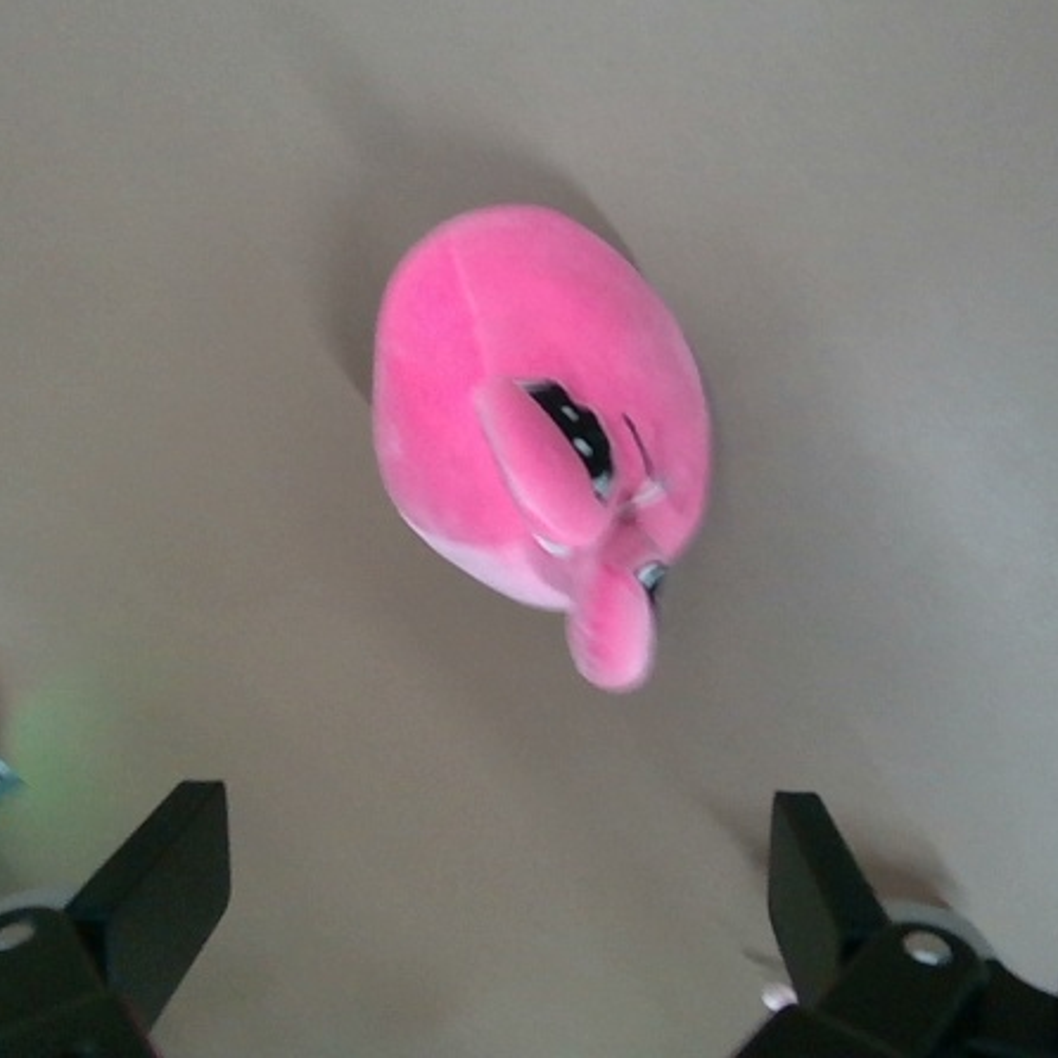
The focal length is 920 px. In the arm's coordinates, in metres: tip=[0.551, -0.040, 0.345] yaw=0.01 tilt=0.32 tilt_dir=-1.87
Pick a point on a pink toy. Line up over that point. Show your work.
Pink toy: pixel (539, 466)
Going straight down, the gripper lands at: (569, 513)
Error right in the image ≈ -0.010 m
Error up in the image ≈ 0.015 m
Image right, in the arm's axes = (cos(yaw), sin(yaw)) = (cos(0.01), sin(0.01)) = (1.000, 0.010)
Image up, in the arm's axes = (-sin(yaw), cos(yaw)) = (-0.010, 1.000)
Move = error right × image right + error up × image up = -0.010 × (1.000, 0.010) + 0.015 × (-0.010, 1.000) = (-0.010, 0.015) m
Goal = tip + move = (0.551, -0.040) + (-0.010, 0.015) = (0.541, -0.025) m
Length of the move = √((-0.010)² + 0.015²) = 0.018 m
Already lined up (within 0.02 m)? 0.018 < 0.02, so yes
